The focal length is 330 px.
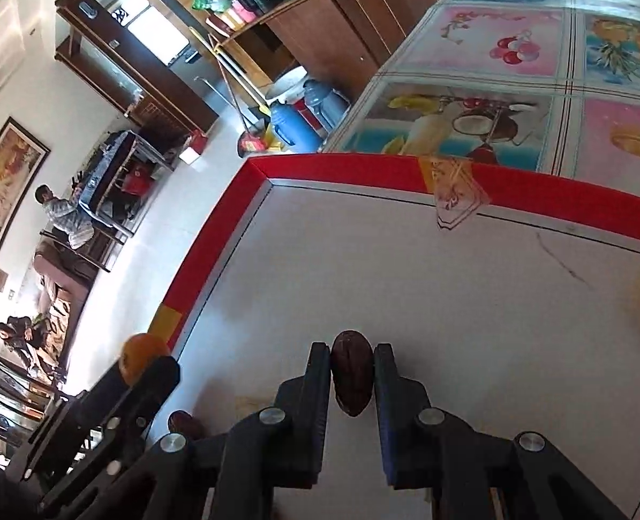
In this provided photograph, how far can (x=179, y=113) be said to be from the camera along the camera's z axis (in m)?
2.98

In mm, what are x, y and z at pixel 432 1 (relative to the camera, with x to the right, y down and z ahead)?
(391, -977, 903)

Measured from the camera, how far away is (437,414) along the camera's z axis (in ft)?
0.24

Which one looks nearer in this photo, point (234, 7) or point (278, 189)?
point (278, 189)

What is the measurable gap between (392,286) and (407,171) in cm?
5.1

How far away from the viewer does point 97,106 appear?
3432mm

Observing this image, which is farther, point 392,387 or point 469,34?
point 469,34

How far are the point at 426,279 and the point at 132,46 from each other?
3625 millimetres

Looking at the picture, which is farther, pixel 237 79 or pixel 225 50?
pixel 237 79

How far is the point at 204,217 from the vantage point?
2091 mm

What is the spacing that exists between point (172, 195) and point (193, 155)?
431 mm

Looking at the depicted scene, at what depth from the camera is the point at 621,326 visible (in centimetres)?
7.7

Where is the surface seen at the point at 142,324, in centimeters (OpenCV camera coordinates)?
(-120.7, 42.5, 197.4)

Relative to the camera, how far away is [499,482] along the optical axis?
56 millimetres

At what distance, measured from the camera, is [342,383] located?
0.11 metres

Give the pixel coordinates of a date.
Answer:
(352, 372)

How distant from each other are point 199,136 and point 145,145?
640 mm

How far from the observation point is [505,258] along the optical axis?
0.12m
